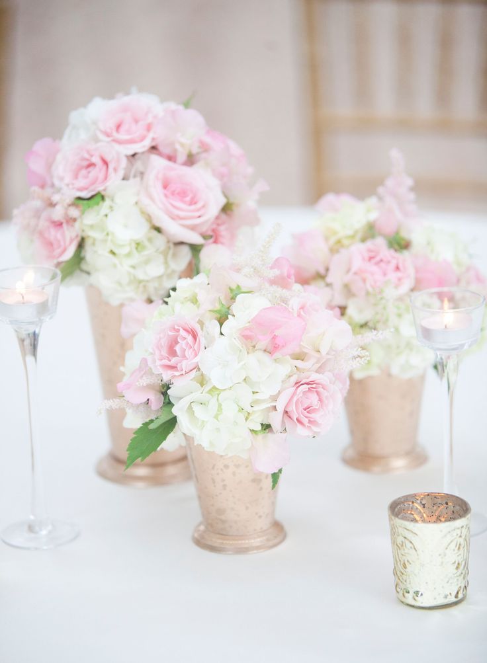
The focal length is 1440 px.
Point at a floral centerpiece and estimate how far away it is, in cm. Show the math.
Location: (133, 220)
Endpoints: (106, 477), (143, 95)
Size in pixels = sqrt((143 - 106)**2 + (477 - 95)**2) = 384 px
Actual size ~ 33.0 cm
Distance = focal length * actual size / size in pixels = 1440 * 33.0 / 384 = 123.8 cm
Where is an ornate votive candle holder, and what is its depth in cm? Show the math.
Location: (430, 548)
Endpoints: (429, 492), (433, 607)
Size in pixels = sqrt((433 - 429)**2 + (607 - 492)**2) = 115 px
Actual size ~ 8.2 cm
Distance = focal length * actual size / size in pixels = 1440 * 8.2 / 115 = 102.7 cm
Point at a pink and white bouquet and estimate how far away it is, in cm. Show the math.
Location: (237, 365)
Endpoints: (107, 407), (348, 327)
Size in pixels = sqrt((348 - 107)**2 + (407 - 327)**2) = 254 px
Actual size ~ 18.9 cm
Distance = focal length * actual size / size in pixels = 1440 * 18.9 / 254 = 107.1 cm
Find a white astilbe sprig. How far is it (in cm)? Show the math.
Location: (354, 353)
Endpoints: (329, 370), (388, 332)
Size in pixels = sqrt((388 - 329)**2 + (370 - 332)**2) = 70 px
Actual size ~ 5.3 cm
Distance = focal length * actual size / size in pixels = 1440 * 5.3 / 70 = 109.0 cm
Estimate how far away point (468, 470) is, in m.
1.274
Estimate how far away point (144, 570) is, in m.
1.115
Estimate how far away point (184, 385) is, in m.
1.067
